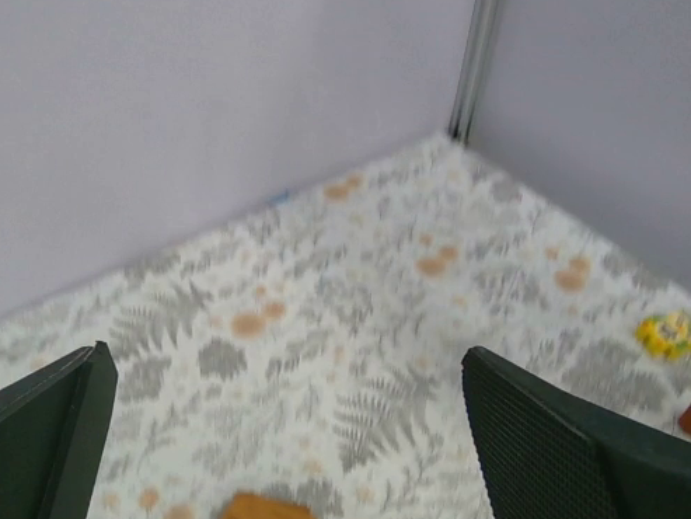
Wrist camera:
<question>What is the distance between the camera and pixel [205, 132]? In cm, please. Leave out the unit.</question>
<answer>75.9</answer>
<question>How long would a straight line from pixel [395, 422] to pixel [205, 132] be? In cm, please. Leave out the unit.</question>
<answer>42.3</answer>
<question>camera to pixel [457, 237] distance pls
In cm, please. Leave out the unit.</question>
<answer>87.8</answer>
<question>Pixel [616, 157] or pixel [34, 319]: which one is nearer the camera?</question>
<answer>pixel [34, 319]</answer>
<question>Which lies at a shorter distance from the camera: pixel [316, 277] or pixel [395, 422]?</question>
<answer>pixel [395, 422]</answer>
